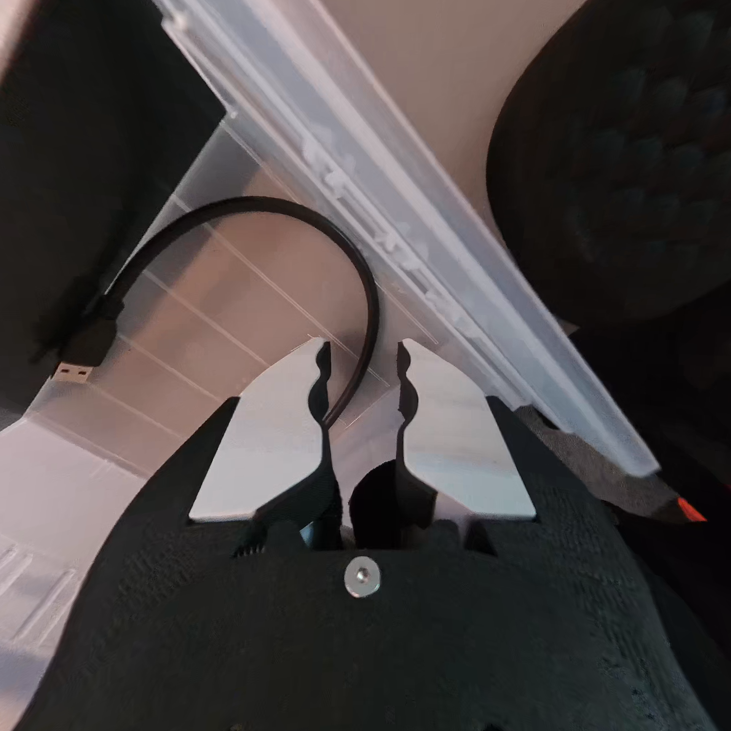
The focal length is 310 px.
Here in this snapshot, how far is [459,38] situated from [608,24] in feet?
0.152

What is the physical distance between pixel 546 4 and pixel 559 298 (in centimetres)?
10.4

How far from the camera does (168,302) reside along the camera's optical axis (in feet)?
0.466

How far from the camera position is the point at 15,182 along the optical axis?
0.224 feet

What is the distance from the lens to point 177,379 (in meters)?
0.158

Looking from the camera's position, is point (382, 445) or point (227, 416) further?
point (382, 445)

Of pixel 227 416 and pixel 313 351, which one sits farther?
pixel 313 351

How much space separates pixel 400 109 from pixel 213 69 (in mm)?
71

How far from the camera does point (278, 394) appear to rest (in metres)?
0.094

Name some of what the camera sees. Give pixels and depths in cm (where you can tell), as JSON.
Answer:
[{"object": "clear plastic bin", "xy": [355, 165]}, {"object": "plug", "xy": [78, 353], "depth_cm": 13.7}, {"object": "short black USB cable", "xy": [278, 208]}]

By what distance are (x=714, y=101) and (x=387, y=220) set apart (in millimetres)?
142

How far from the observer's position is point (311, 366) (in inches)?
4.20

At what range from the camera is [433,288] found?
0.073 meters

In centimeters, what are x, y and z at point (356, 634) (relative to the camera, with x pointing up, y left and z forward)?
(-3.8, 0.1, 4.3)

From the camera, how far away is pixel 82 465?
16.6 centimetres

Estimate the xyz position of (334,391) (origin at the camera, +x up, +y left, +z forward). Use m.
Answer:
(-0.014, 0.017, 0.168)

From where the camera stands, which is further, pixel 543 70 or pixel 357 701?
pixel 543 70

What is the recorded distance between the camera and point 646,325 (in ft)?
0.764
